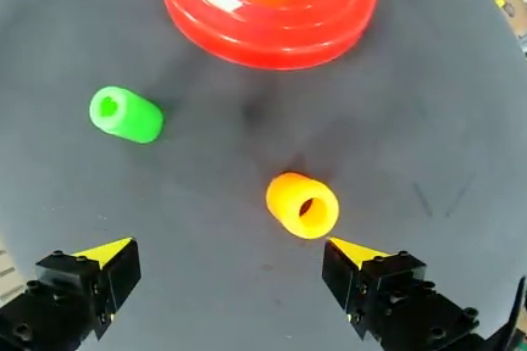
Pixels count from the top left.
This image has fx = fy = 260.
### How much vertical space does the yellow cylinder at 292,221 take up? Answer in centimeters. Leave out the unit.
5.3

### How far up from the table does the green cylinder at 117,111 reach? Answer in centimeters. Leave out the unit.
5.4

